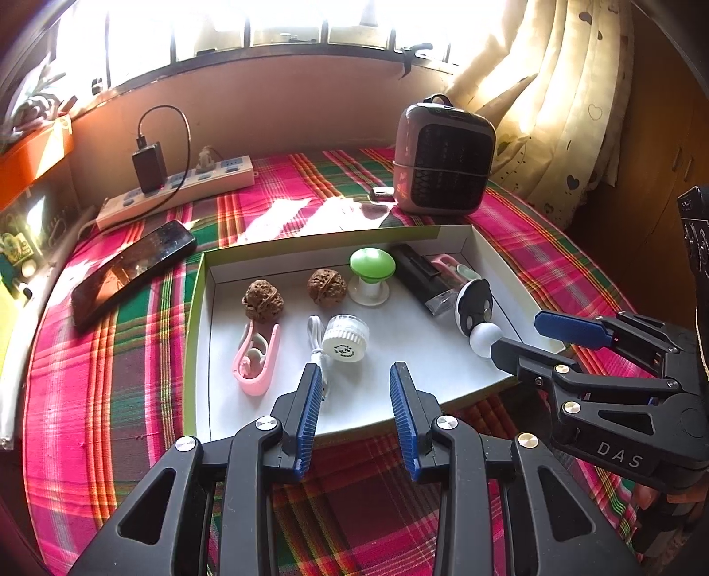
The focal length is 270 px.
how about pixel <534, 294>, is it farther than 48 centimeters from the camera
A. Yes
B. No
B
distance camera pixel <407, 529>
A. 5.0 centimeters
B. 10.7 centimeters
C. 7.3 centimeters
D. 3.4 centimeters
B
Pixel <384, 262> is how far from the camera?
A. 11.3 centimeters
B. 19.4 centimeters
B
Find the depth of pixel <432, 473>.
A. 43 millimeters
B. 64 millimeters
B
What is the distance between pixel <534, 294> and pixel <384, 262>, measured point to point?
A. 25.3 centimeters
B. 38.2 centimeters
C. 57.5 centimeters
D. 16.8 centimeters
D
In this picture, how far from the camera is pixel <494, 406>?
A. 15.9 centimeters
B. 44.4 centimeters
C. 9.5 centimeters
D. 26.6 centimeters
A
